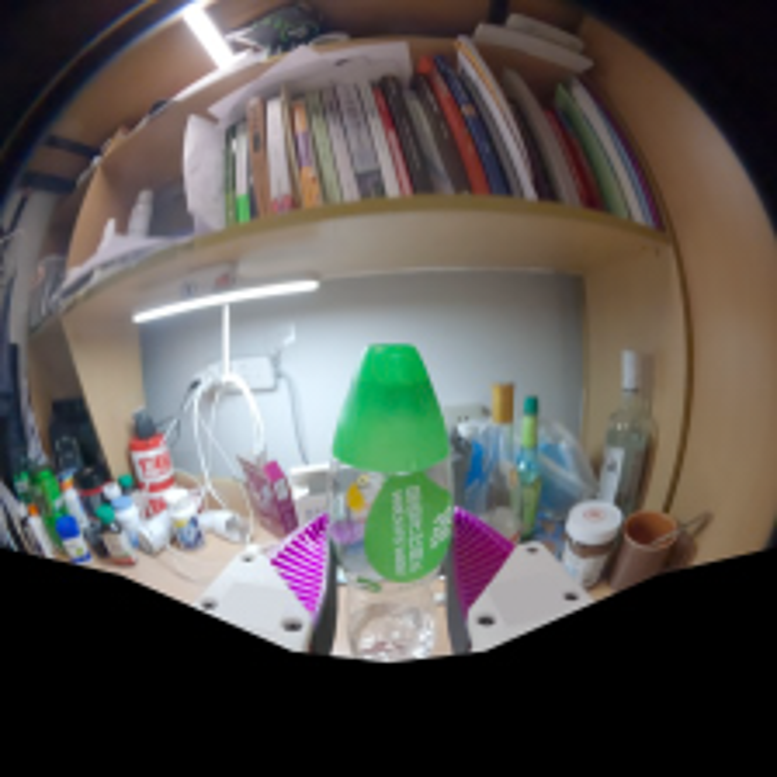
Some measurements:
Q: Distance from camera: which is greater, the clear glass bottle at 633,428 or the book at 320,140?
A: clear glass bottle
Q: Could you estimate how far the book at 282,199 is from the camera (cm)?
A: 26.6
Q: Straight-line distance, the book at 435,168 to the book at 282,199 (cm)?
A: 17.0
